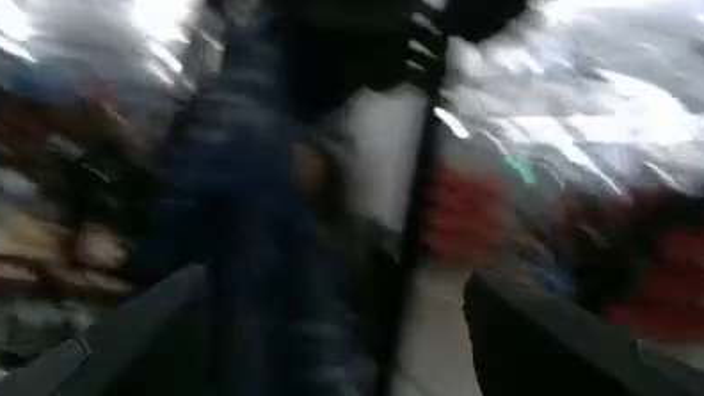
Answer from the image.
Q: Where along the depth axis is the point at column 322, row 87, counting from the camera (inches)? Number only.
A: 11.2
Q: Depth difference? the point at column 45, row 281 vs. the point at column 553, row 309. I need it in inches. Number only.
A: 60.7
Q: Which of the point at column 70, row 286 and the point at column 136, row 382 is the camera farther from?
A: point at column 70, row 286
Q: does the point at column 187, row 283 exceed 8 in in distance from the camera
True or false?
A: false
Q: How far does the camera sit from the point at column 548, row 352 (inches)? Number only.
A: 3.1
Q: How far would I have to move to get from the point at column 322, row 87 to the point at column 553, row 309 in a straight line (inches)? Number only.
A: 8.4
